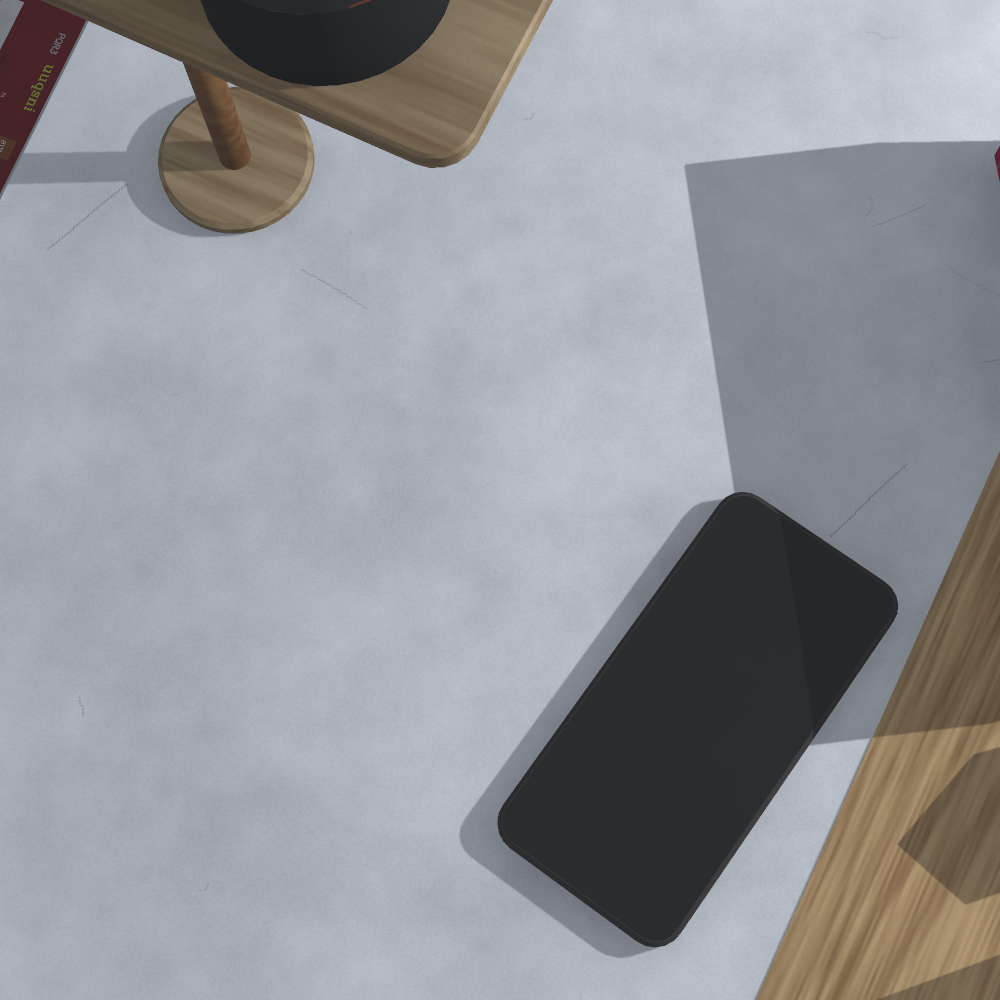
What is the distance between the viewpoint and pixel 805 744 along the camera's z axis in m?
0.661

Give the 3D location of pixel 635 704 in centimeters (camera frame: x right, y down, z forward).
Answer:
(4.9, 7.4, 66.6)

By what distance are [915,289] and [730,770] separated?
8.01 inches

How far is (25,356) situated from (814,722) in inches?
13.06

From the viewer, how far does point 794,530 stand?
0.681 m

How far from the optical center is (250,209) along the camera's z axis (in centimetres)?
72.0

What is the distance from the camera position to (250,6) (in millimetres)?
492

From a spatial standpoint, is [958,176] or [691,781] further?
[958,176]

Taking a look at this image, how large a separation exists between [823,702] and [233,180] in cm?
30.4

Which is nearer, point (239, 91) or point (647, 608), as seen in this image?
point (647, 608)

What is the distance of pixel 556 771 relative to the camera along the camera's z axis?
0.660m

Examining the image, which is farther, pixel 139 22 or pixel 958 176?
pixel 958 176

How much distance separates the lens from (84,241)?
726 millimetres

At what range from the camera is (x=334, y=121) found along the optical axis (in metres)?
0.528

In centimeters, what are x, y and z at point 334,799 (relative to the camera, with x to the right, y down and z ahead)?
(-6.0, 10.9, 66.7)

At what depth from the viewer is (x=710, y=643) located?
0.671 metres

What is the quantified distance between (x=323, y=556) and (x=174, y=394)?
0.088m

